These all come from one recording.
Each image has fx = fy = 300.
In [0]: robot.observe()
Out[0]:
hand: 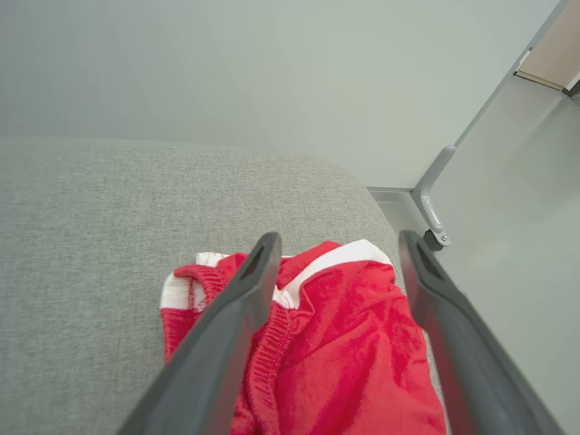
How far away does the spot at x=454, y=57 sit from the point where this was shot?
557 mm.

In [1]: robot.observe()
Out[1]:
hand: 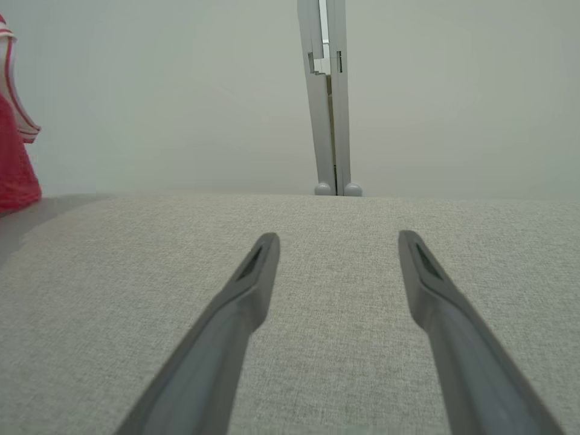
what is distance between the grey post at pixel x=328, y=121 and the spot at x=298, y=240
389 mm.

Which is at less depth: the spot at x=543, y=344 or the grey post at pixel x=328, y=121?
The spot at x=543, y=344.

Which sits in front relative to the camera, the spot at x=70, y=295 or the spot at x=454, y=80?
The spot at x=70, y=295.

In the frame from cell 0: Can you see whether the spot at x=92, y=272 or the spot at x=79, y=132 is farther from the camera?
The spot at x=79, y=132.

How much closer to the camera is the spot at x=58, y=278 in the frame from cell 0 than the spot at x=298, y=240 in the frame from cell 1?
95 mm.

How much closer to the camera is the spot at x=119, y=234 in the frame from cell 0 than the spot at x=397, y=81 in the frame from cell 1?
293 mm.

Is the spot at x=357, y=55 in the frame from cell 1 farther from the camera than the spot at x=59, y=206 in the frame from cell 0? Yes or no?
Yes.

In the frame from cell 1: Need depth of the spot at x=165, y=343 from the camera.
206 mm.

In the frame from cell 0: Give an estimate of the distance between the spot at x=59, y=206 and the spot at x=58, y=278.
59 mm.

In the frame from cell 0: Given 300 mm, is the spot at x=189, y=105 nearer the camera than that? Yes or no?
No.

